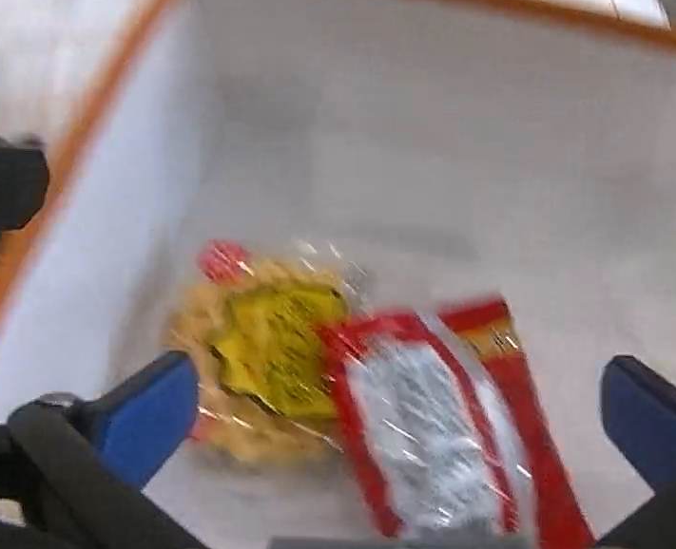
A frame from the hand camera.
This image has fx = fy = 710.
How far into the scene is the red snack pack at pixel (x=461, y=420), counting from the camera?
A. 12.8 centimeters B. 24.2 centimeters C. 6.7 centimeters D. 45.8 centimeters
B

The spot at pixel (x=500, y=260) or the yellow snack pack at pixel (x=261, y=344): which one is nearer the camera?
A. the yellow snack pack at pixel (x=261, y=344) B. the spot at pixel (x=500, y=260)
A

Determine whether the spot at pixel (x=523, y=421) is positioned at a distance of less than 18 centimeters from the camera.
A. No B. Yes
A

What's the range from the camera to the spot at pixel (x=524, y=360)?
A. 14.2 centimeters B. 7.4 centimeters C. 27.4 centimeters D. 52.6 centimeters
C

